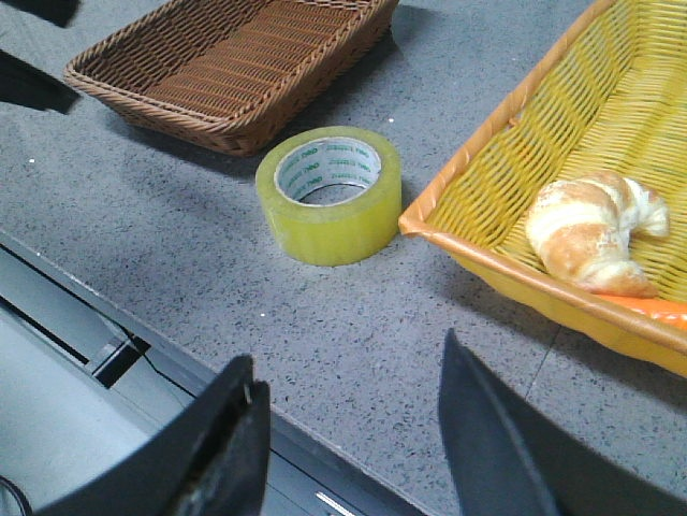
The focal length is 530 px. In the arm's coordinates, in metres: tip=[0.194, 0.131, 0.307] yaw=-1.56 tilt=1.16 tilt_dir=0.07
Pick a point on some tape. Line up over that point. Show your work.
Tape: at (337, 233)
Spot straight below the gripper: below the picture
Gap right in the picture ≈ -0.026 m
Gap up in the picture ≈ 0.211 m
Picture right, in the arm's axes = (cos(yaw), sin(yaw)) = (cos(-1.56), sin(-1.56)) = (0.011, -1.000)
Picture up, in the arm's axes = (-sin(yaw), cos(yaw)) = (1.000, 0.011)
Move = gap right × picture right + gap up × picture up = -0.026 × (0.011, -1.000) + 0.211 × (1.000, 0.011) = (0.211, 0.028) m
New position = tip + move = (0.194, 0.131) + (0.211, 0.028) = (0.405, 0.159) m
Length of the move = √(0.211² + 0.028²) = 0.213 m
Lined up before the move (within 0.02 m)? 0.213 ≥ 0.02, so no
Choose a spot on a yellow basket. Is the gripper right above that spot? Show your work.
Yellow basket: at (602, 104)
Spot straight below the gripper: below the picture
Gap right in the picture ≈ 0.206 m
Gap up in the picture ≈ 0.359 m
Picture right, in the arm's axes = (cos(yaw), sin(yaw)) = (cos(-1.56), sin(-1.56)) = (0.011, -1.000)
Picture up, in the arm's axes = (-sin(yaw), cos(yaw)) = (1.000, 0.011)
Move = gap right × picture right + gap up × picture up = 0.206 × (0.011, -1.000) + 0.359 × (1.000, 0.011) = (0.361, -0.202) m
New position = tip + move = (0.194, 0.131) + (0.361, -0.202) = (0.555, -0.071) m
Length of the move = √(0.361² + (-0.202)²) = 0.414 m
Lined up (within 0.02 m)? 0.414 ≥ 0.02, so no
